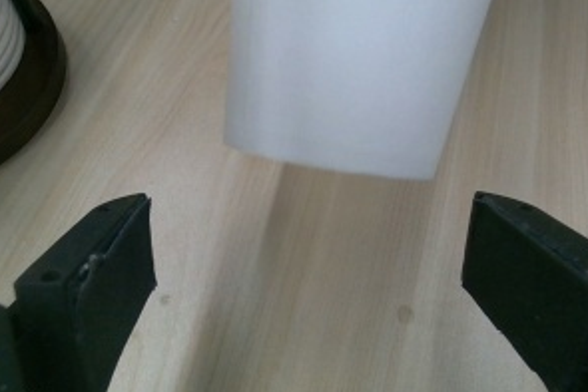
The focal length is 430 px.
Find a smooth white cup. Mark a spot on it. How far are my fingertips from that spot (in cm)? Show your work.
Where the fingertips would meet: at (304, 219), depth ≈ 11.4 cm
Smooth white cup: at (355, 24), depth ≈ 8.1 cm
Ahead = object depth - fingertip depth = 8.1 - 11.4 = -3.3 cm
Right of the fingertips ≈ 0.7 cm
Down from the fingertips ≈ -3.9 cm
Total distance = sqrt(ahead^2 + right^2 + down^2) = sqrt((-3.3)^2 + 0.7^2 + (-3.9)^2) = 5.2 cm
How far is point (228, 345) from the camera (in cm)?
14.6
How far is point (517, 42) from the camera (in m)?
0.211
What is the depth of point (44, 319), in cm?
6.3
